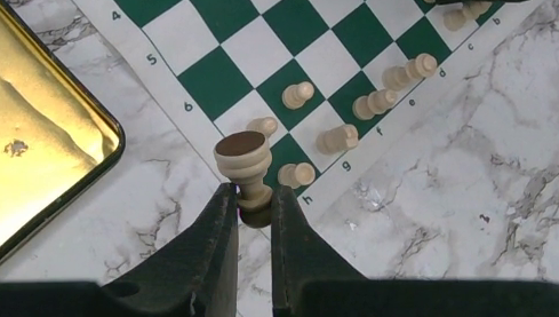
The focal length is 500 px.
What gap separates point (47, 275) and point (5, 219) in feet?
0.13

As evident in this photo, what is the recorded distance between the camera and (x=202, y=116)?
0.32 metres

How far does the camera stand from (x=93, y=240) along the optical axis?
29.3cm

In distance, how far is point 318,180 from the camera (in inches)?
13.37

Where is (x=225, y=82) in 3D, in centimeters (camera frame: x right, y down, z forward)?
(-3.5, -5.0, 32.5)

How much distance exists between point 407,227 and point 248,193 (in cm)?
24.1

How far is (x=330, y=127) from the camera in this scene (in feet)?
1.13

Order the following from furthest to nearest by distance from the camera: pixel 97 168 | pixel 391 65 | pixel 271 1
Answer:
pixel 391 65 → pixel 271 1 → pixel 97 168

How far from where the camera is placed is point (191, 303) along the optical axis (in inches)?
2.64

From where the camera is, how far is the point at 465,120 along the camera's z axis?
0.38 m

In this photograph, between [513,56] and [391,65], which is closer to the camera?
[391,65]

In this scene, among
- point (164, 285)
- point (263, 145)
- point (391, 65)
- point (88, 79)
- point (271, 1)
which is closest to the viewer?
point (164, 285)

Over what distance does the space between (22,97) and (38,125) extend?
18 millimetres

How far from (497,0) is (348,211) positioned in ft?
0.57

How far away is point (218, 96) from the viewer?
32.3cm

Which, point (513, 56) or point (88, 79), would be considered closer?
point (88, 79)

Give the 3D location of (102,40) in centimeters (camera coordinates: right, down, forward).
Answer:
(-11.0, -7.4, 30.5)

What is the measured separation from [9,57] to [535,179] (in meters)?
0.39

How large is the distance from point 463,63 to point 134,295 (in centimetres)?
36.8

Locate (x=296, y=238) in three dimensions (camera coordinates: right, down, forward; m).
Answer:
(0.003, 0.016, 0.101)

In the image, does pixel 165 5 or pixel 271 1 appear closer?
pixel 165 5

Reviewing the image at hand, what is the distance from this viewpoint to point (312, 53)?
34.6 centimetres

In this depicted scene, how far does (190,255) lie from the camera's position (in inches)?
3.60
